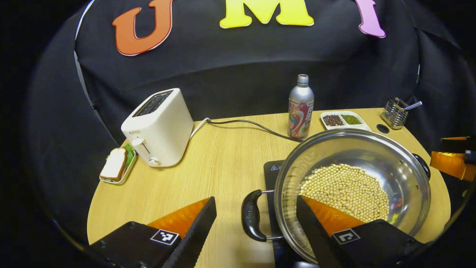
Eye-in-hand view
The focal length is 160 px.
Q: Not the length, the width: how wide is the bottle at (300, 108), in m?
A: About 0.057m.
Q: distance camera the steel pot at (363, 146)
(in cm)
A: About 23.8cm.
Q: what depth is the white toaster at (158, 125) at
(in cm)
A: About 29.3cm.
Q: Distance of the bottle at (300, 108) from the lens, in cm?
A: About 34.5cm.
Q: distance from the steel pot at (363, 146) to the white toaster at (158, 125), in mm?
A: About 416mm.
